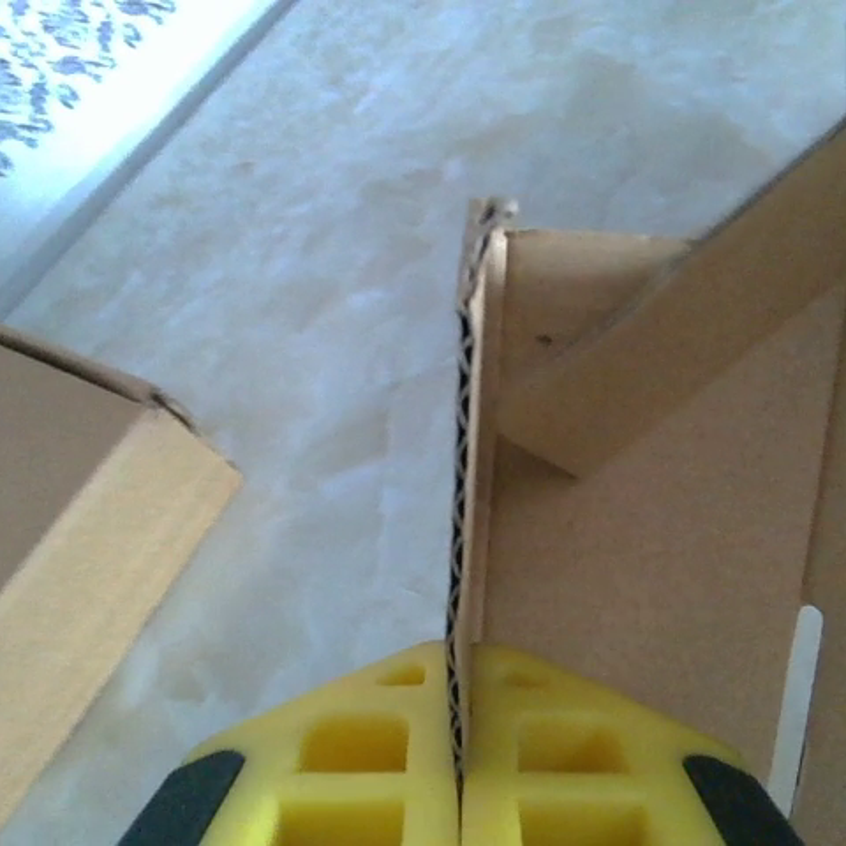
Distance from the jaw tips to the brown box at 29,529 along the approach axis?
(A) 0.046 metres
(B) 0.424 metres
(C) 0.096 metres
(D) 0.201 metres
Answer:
C
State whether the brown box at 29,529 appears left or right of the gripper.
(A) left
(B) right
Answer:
A
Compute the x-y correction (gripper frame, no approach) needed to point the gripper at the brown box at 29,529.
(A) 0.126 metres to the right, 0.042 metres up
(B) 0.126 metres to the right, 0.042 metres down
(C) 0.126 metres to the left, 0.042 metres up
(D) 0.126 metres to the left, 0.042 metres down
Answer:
D
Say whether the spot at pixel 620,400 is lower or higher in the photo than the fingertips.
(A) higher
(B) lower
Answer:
A
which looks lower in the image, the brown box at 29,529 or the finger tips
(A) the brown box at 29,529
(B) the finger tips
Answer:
B
